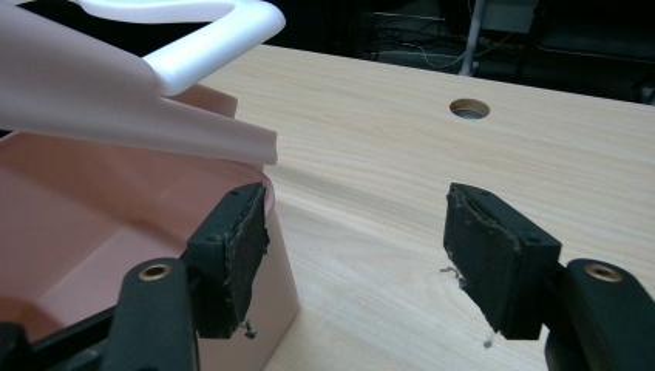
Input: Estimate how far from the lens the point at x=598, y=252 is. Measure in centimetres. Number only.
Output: 27.4
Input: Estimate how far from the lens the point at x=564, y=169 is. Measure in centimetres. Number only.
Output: 34.4
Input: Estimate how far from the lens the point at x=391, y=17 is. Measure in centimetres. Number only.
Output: 219.9
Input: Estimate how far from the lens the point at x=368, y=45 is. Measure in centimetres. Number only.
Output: 200.8
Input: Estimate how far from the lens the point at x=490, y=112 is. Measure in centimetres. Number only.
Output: 42.7
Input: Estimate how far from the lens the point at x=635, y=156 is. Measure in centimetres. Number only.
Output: 34.9
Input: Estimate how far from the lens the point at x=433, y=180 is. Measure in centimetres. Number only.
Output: 35.0
